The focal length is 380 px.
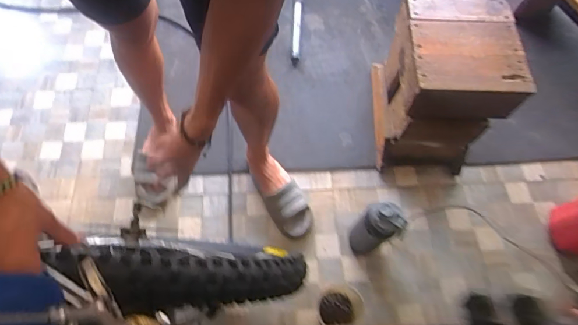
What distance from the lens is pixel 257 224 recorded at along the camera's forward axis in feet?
3.82

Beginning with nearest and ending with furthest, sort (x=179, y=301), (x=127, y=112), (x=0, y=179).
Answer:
(x=0, y=179), (x=179, y=301), (x=127, y=112)

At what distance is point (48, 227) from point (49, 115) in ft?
3.59

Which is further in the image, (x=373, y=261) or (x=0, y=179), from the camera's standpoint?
(x=373, y=261)

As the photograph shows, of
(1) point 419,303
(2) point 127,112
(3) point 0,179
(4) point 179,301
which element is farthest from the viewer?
(2) point 127,112

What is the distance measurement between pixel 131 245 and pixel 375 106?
0.87 metres

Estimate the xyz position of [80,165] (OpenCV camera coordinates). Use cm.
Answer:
(-68.5, 0.8, 122.3)

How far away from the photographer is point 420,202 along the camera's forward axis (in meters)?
1.21

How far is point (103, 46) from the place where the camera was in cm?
140.0

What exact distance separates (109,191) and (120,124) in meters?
0.24

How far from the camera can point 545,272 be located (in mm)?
1092

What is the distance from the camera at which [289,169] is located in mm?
1266

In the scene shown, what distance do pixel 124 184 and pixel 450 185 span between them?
3.349ft

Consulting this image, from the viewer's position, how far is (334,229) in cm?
117.9

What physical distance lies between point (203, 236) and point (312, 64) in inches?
28.61

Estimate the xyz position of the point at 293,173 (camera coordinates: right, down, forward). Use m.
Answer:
(0.012, 0.033, 1.248)

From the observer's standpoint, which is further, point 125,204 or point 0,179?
point 125,204

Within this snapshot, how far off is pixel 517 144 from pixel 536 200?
0.19 meters

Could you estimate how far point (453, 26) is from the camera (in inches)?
36.97

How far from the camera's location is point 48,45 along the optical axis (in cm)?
141.2

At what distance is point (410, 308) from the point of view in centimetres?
111.6

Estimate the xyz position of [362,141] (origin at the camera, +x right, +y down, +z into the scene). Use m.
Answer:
(0.242, -0.072, 1.293)
